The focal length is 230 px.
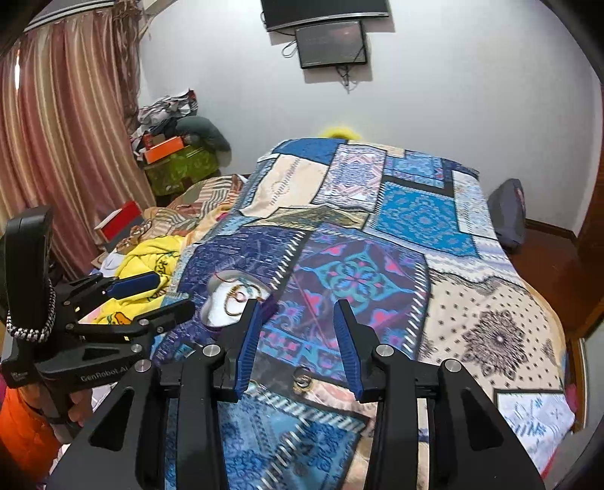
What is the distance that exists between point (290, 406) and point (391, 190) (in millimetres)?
583

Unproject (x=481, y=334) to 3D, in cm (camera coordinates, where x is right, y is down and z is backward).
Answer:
(22.2, 10.1, -19.6)

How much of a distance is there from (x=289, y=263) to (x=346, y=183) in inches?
15.73

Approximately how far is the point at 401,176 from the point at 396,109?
0.82m

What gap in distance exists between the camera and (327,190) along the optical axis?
2.132 ft

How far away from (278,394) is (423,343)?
183 millimetres

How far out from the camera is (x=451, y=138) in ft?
3.45

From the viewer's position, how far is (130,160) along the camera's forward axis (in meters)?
1.42

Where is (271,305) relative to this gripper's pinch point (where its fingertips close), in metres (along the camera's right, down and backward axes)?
(-0.030, 0.036, -0.164)

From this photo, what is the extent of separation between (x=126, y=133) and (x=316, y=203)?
1806 millimetres

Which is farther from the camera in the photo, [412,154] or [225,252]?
[412,154]

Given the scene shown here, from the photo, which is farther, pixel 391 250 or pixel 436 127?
pixel 436 127

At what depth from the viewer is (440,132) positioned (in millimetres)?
1060

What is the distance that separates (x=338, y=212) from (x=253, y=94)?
1328 millimetres

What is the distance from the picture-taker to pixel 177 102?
1306mm

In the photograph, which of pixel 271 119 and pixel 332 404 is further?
pixel 271 119

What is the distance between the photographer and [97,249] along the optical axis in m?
1.31

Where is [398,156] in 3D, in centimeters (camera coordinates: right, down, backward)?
(34.8, -31.2, -68.5)

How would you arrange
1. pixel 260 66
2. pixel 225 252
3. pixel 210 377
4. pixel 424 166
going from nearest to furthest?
pixel 210 377 → pixel 225 252 → pixel 424 166 → pixel 260 66

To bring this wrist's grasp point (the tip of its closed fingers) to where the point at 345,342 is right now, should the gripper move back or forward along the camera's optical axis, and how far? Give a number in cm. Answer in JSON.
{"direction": "back", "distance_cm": 3.9}

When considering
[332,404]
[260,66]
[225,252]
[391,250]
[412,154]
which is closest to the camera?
[332,404]

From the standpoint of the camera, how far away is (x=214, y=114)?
1.52 metres

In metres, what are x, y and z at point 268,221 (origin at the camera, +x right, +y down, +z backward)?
(-0.056, -0.060, -0.503)

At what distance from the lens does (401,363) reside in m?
0.07

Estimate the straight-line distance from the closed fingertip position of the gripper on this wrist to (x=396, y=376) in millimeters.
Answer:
75

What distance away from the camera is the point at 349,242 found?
36.6 cm

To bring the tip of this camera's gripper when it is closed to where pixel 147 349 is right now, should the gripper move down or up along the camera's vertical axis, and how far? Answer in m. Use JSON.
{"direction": "down", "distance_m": 0.025}
